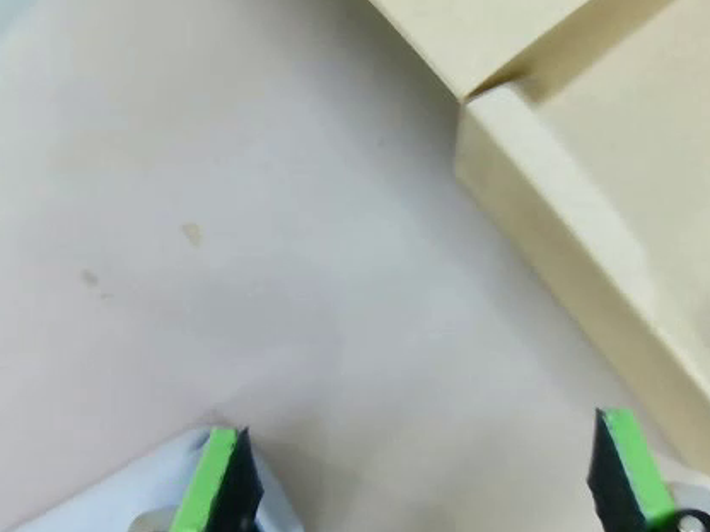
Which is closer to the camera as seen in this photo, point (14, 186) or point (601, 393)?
point (601, 393)

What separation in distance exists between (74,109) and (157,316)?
0.417ft

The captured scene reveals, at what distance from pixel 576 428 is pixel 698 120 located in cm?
16.3

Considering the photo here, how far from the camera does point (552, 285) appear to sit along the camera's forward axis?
261 millimetres

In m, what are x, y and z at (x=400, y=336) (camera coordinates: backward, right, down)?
(-0.276, 0.020, 0.032)

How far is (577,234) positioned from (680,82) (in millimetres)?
150

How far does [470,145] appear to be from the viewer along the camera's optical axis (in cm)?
22.7

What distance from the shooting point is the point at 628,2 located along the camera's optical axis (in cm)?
22.6

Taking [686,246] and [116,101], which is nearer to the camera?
[686,246]

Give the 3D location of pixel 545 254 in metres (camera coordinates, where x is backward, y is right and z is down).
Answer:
(-0.237, 0.075, -0.004)

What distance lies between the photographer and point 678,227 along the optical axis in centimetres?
26.5

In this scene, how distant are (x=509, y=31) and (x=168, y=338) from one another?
0.206m

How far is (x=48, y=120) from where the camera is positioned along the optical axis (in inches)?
12.30

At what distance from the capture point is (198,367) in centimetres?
28.5

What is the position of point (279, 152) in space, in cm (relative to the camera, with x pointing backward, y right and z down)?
(-29.3, -3.7, -5.4)

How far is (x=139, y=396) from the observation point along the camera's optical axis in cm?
28.7

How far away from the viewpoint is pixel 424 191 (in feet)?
0.926

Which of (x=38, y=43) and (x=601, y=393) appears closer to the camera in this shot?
(x=601, y=393)

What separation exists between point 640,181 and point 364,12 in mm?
161

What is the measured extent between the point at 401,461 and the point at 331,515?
42 millimetres

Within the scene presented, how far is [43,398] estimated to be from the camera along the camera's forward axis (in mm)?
293
